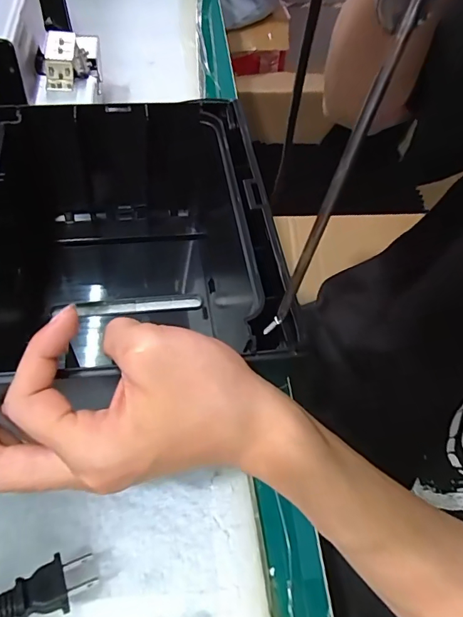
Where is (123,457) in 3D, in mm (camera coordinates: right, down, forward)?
(-43, 56, 172)

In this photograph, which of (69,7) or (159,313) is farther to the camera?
(69,7)

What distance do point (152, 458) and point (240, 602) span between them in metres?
0.162

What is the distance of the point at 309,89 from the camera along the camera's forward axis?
1.055m

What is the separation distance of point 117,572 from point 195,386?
17.0 centimetres

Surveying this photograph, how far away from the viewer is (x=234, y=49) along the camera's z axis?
1151mm

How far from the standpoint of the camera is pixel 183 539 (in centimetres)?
29.7

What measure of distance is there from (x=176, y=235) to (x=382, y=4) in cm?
28.1

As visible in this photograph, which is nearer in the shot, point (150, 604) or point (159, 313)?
point (150, 604)

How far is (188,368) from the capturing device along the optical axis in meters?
0.184

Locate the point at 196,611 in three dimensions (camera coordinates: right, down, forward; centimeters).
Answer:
(-2.4, 17.7, 28.4)

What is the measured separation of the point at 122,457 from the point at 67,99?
33.7 cm

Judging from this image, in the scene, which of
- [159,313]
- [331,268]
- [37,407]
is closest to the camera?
[37,407]

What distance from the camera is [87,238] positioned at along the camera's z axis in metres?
0.371

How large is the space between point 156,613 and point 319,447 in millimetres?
164

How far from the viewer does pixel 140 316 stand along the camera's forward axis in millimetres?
353

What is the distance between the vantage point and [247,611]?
0.286 metres

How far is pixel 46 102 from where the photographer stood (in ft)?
1.180

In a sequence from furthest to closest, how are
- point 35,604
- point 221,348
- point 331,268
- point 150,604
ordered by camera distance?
point 331,268 → point 150,604 → point 35,604 → point 221,348

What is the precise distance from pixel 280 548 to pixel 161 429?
0.589 feet

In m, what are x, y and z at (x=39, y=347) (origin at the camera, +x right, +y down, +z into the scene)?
(-0.080, 0.015, 0.174)

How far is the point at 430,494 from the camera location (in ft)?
0.928
